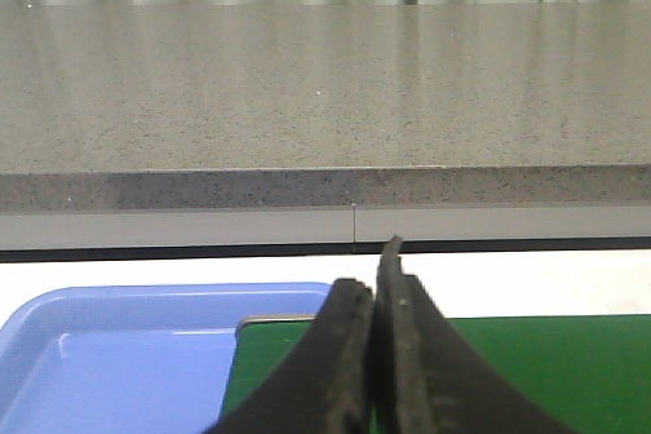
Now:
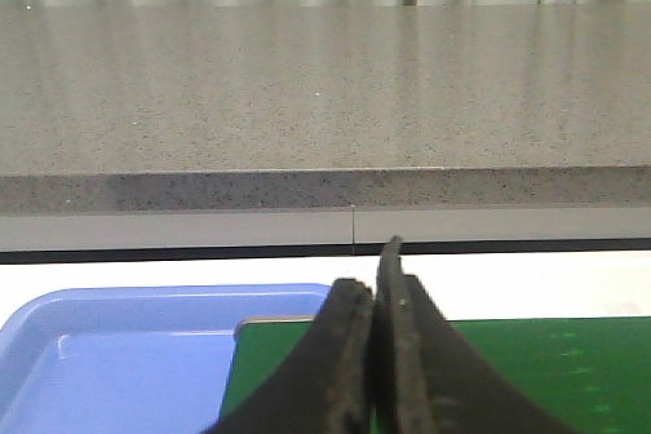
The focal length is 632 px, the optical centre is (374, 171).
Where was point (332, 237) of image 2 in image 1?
[333, 235]
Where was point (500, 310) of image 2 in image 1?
[501, 309]
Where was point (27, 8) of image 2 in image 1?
[28, 6]
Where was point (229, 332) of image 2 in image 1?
[230, 331]
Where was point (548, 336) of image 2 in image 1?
[549, 335]
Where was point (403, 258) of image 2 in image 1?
[403, 258]
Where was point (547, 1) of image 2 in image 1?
[548, 0]
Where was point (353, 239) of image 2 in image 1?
[354, 238]
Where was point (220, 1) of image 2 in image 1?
[220, 0]
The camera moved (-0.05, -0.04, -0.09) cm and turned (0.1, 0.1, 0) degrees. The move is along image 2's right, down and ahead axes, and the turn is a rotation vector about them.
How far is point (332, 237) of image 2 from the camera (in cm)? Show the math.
Match in image 1: (333, 235)
Lens distortion: small
Without the rotation = (333, 235) rotated by (-0.1, -0.1, 0) degrees = (332, 236)
Parallax in y = 236 − 237 = -1 px, too small to triangulate
Depth ≈ 60.7 cm
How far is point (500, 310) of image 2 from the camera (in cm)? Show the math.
Match in image 1: (501, 309)
Lens distortion: small
Without the rotation = (501, 309) rotated by (-0.1, -0.1, 0) degrees = (500, 310)
Parallax in x = 500 − 500 = 0 px, too small to triangulate
Depth ≈ 53.9 cm
